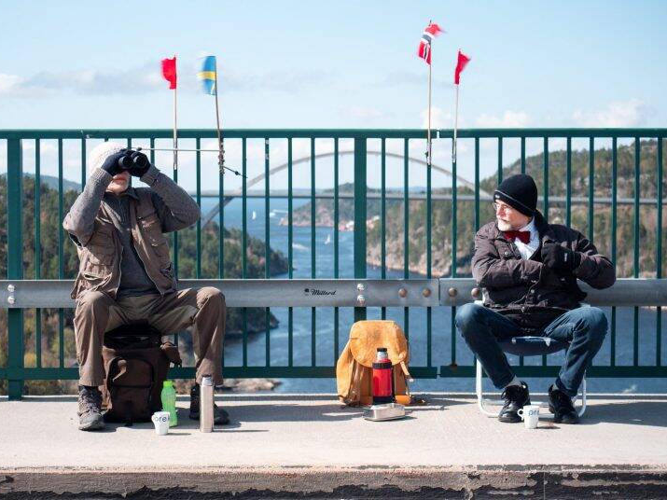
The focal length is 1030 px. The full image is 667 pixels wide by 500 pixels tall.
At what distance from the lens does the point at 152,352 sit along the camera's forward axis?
5319 millimetres

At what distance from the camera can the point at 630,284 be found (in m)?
5.96

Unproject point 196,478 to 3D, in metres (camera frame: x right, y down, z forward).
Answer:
(-0.56, 0.93, 4.19)

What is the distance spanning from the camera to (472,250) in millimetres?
5724

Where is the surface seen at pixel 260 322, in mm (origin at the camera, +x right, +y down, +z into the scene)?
(-5580, 5545, 78893)

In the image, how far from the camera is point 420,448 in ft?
15.2

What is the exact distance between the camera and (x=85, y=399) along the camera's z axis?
5184mm

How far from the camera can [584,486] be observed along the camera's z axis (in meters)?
4.22

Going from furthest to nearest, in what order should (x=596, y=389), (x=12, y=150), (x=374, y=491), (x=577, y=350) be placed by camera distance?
(x=596, y=389) > (x=12, y=150) > (x=577, y=350) > (x=374, y=491)

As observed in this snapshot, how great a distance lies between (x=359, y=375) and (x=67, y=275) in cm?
4483

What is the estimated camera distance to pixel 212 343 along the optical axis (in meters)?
5.28

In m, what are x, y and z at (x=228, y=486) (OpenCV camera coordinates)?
(-0.43, 0.96, 4.19)

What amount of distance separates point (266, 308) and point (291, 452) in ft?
5.40

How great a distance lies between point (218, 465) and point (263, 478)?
0.66 ft

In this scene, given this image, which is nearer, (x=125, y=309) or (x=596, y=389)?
(x=125, y=309)

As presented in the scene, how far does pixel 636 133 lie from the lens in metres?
6.08

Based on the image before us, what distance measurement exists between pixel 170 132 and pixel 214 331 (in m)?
1.35

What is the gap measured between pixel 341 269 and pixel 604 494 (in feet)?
216

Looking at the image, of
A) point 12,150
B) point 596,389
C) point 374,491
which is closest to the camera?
point 374,491

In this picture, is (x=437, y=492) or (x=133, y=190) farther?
(x=133, y=190)

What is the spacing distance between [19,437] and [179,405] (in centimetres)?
111

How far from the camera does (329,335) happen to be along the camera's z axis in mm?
66564

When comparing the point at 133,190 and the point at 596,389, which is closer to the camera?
the point at 133,190
